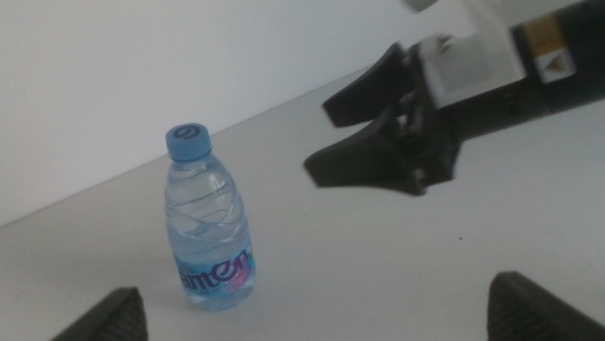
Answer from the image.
The additional distance from the camera to the point at (210, 150), beyond the point at (474, 83), is 12.1cm.
From the viewpoint of this photo, the point at (153, 243) is 58.3cm away.
From the camera's viewpoint, the closer of the point at (6, 76) and the point at (440, 113) is the point at (440, 113).
Along the camera's viewing axis, the point at (367, 330) is 46.3cm out.
Seen from the camera, the point at (92, 243) lies at a depth of 59.3cm.
